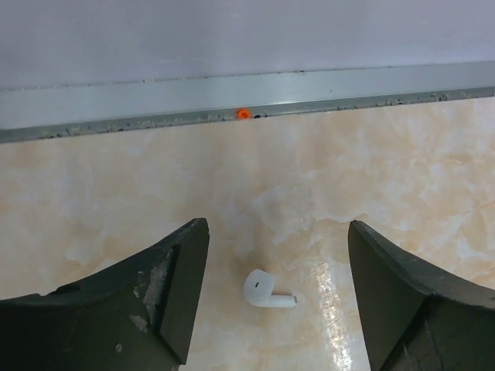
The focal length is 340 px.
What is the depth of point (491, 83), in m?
0.256
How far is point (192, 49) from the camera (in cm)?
17.9
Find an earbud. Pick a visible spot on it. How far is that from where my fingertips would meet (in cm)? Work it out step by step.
Where the fingertips would meet: at (275, 229), depth ≈ 14.9 cm
Earbud: at (259, 282), depth ≈ 18.3 cm
Forward = object depth - fingertip depth = 18.3 - 14.9 = 3.4 cm
Right of the fingertips ≈ -0.9 cm
Down from the fingertips ≈ 3.4 cm
Straight-line distance = √(forward² + right² + down²) = √(3.4² + (-0.9)² + 3.4²) = 4.9 cm
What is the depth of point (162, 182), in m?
0.177
